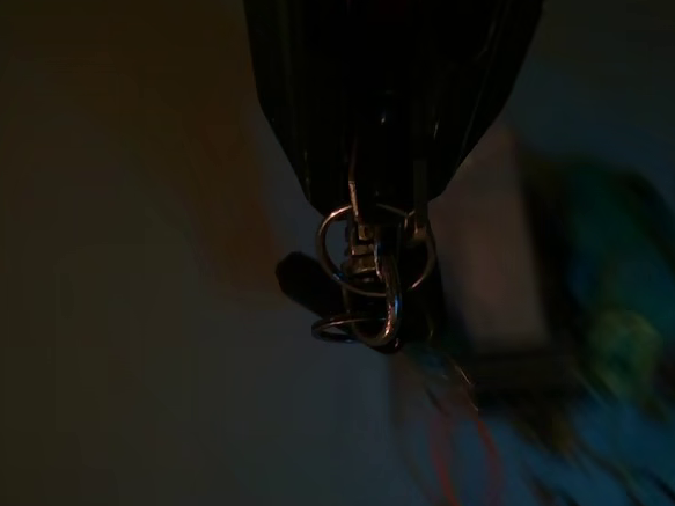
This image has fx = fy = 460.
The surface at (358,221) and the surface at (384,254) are 0.01 m apart.
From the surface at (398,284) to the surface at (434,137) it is 0.03 m.
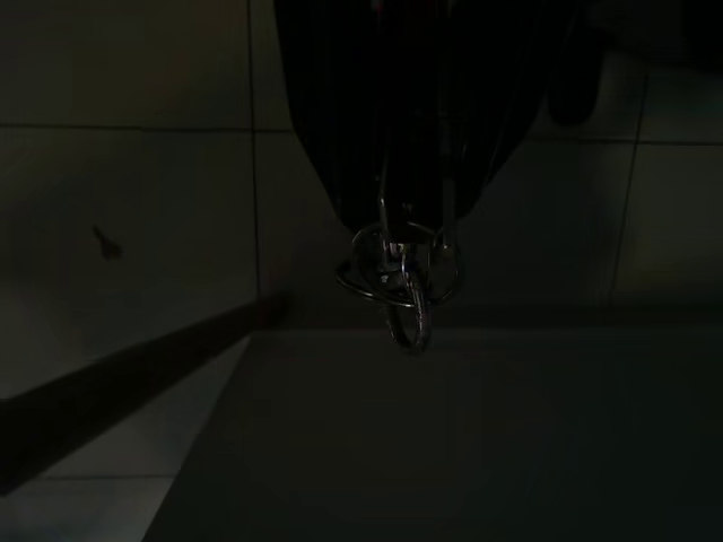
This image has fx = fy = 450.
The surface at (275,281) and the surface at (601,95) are 0.57 m apart.
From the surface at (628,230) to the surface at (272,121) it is 0.59 m.
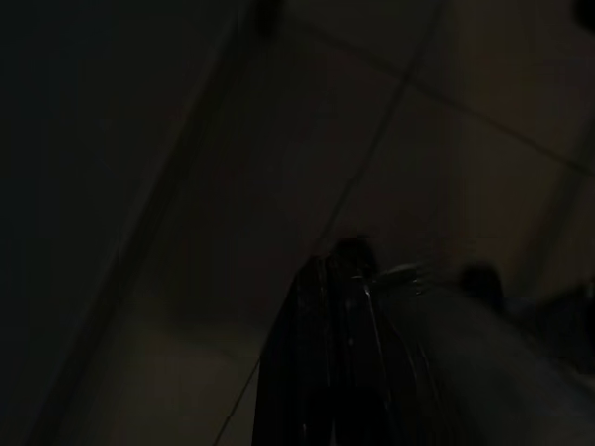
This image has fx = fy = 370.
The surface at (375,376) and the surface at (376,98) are 0.64 m apart.
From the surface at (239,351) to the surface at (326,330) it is 0.60 m.
